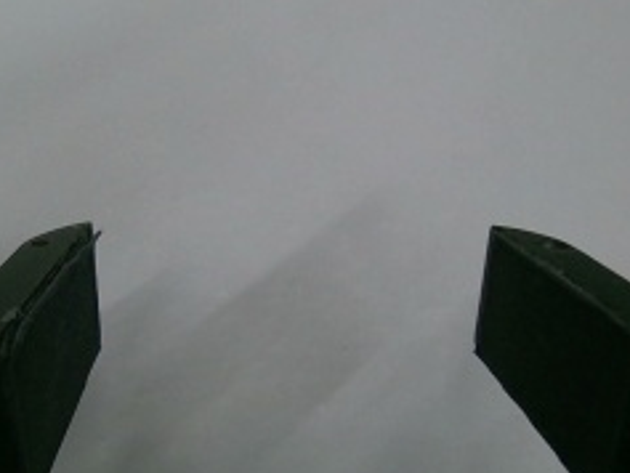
The range from the camera to the surface at (384, 296) is 13.4 cm.
The scene depth at the surface at (519, 187) is 15.6 cm.
For the surface at (498, 83) versus the surface at (421, 237), closer to the camera is the surface at (421, 237).
In terms of distance to the camera, between the surface at (73, 211) and the surface at (1, 437) the larger belongs to the surface at (73, 211).
Looking through the camera, the surface at (474, 277) is about 14.2 cm away.
